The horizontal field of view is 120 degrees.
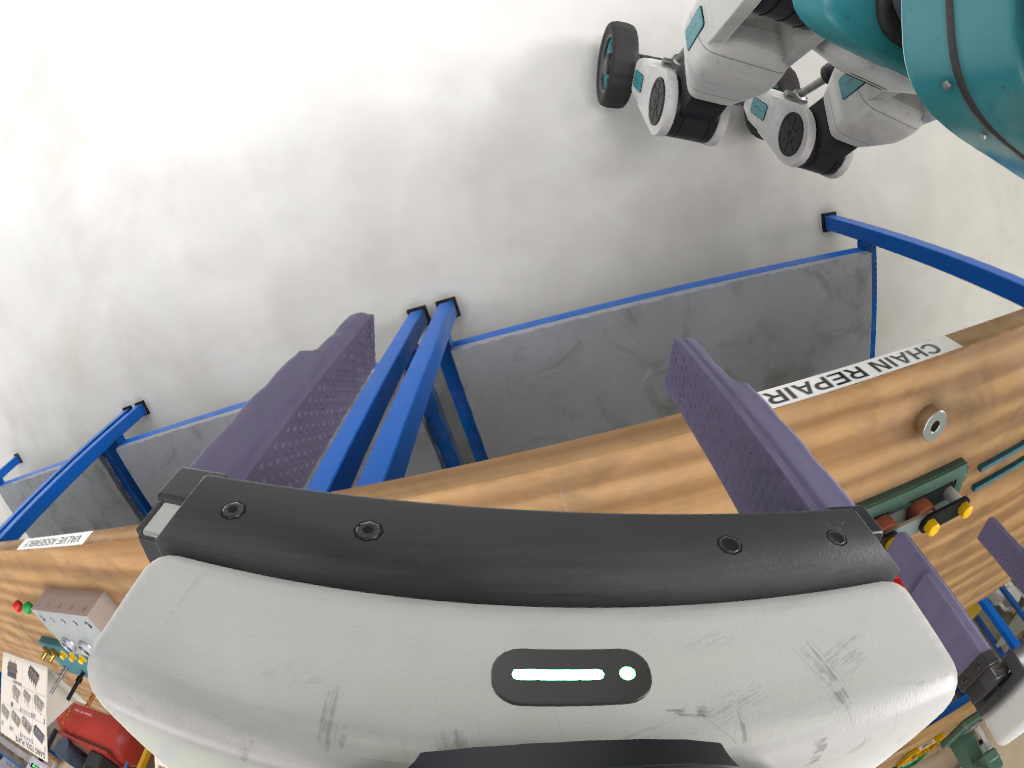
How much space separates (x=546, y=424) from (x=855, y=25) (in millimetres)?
1009

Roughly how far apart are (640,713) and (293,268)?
1.368 m

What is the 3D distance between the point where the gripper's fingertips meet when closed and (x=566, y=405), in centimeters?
94.8

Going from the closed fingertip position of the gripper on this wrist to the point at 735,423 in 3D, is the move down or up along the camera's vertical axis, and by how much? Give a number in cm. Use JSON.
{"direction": "down", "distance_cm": 2.7}

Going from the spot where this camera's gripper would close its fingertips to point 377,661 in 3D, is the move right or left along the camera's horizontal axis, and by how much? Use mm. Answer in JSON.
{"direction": "left", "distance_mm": 21}

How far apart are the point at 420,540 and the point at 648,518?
38 millimetres

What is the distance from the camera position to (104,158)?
103.1 centimetres

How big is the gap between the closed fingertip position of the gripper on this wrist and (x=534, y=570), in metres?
0.147

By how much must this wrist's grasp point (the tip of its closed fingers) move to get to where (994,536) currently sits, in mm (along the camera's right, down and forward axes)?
(411, 146, 52)

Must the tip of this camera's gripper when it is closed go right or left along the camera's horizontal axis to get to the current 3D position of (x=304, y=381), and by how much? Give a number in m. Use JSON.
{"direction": "left", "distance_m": 0.067}

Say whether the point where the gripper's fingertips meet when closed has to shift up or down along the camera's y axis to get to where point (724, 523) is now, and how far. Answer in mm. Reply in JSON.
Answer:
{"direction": "down", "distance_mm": 39}

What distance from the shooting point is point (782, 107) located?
70.6 centimetres

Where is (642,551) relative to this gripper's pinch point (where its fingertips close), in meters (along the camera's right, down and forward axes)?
(0.015, 0.041, -0.136)

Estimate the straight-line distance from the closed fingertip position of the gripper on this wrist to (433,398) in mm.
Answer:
978

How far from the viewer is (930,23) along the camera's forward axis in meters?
0.178

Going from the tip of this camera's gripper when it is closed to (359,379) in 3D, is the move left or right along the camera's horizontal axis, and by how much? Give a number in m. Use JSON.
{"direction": "left", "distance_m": 0.065}

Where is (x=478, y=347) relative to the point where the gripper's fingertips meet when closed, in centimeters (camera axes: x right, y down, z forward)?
(-8.0, -6.6, 87.4)

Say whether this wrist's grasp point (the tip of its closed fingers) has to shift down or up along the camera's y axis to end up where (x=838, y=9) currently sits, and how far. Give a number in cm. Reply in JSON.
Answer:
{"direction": "up", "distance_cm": 32.7}

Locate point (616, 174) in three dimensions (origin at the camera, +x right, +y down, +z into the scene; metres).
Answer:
(0.260, -0.520, 1.121)

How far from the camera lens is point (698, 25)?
46.6 cm
